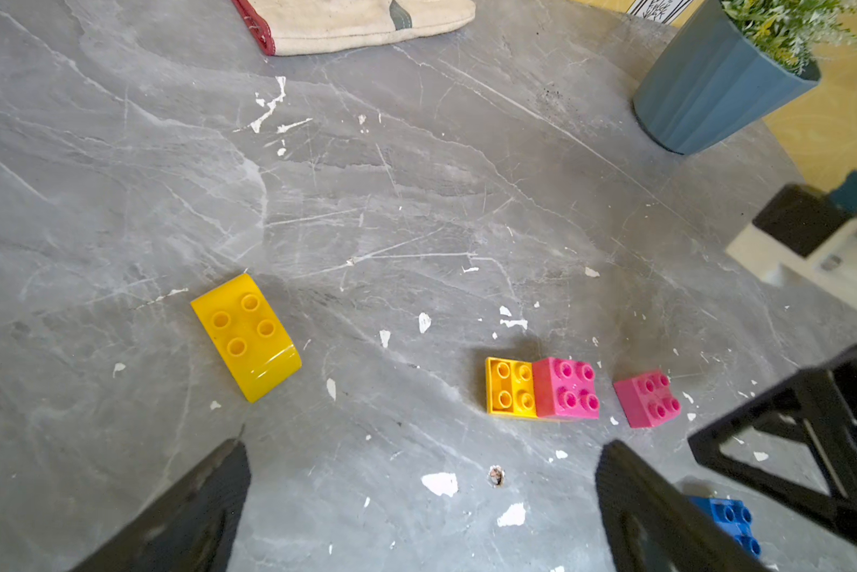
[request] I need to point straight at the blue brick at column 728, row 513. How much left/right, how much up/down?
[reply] 194 mm to the right, then 149 mm down
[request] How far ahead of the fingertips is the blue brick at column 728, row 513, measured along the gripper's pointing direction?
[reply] about 70 mm
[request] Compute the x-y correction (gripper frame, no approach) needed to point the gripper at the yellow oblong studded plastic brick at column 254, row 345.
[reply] 86 mm to the left, then 38 mm down
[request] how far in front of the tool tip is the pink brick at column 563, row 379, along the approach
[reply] about 101 mm
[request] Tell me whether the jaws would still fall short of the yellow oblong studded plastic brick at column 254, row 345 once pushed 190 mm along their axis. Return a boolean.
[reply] false
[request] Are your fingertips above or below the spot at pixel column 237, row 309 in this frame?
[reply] below
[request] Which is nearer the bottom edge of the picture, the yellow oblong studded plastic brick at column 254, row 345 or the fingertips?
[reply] the fingertips
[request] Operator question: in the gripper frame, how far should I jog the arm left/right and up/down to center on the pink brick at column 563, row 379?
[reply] 88 mm to the right, then 73 mm down
